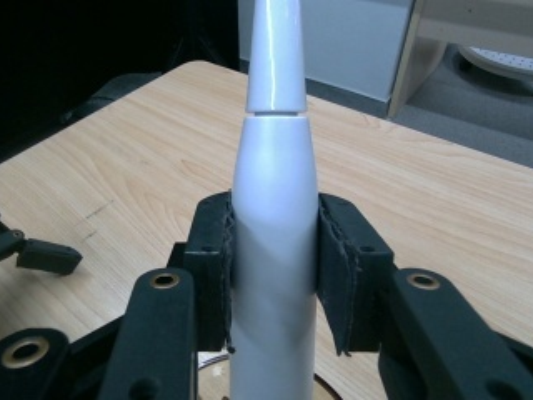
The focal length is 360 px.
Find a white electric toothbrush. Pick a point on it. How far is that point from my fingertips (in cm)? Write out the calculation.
Where the fingertips would meet: pixel (271, 220), depth ≈ 11.2 cm
White electric toothbrush: pixel (273, 207), depth ≈ 8.8 cm
Forward = object depth − fingertip depth = 8.8 − 11.2 = -2.4 cm
Right of the fingertips ≈ -0.1 cm
Down from the fingertips ≈ -0.5 cm
Straight-line distance = √(forward² + right² + down²) = √((-2.4)² + (-0.1)² + (-0.5)²) = 2.5 cm
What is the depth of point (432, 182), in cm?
32.9
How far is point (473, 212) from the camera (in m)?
0.302
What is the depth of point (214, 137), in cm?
39.6
